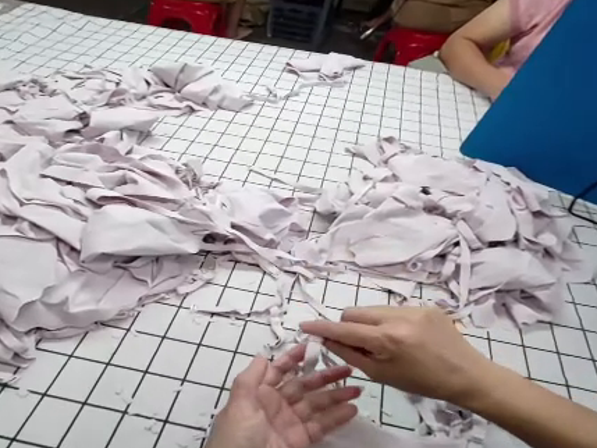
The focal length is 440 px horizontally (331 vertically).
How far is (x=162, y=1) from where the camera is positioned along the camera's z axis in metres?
1.93

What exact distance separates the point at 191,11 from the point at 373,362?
7.250 ft

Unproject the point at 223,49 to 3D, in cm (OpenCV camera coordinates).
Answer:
(-17.7, -53.2, 101.0)

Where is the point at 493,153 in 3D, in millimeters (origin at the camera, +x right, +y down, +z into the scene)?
(311, -150, 755)

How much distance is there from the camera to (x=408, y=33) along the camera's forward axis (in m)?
2.11

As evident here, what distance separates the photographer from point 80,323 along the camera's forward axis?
41.4cm

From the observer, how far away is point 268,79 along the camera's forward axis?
36.36 inches

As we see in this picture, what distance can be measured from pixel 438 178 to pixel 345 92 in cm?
41.4

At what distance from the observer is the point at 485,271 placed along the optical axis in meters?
0.55

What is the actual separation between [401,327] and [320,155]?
19.91 inches

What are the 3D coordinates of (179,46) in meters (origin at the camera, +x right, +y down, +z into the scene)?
(-0.273, -0.532, 0.981)

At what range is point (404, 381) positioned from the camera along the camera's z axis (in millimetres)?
311

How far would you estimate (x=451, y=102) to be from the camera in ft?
3.22

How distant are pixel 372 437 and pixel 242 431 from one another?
137mm

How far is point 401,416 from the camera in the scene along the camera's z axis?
420mm

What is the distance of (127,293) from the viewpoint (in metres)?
0.45

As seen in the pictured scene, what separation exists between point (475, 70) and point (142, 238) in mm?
935

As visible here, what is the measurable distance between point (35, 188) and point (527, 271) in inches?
22.75
